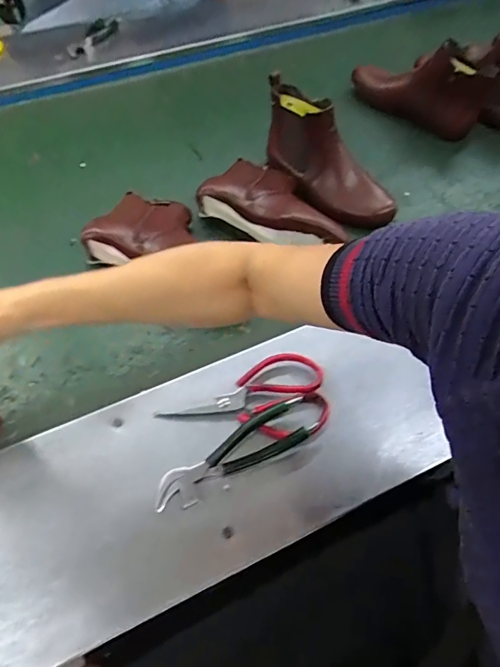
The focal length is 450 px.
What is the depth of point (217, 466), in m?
0.494
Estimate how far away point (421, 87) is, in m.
0.822
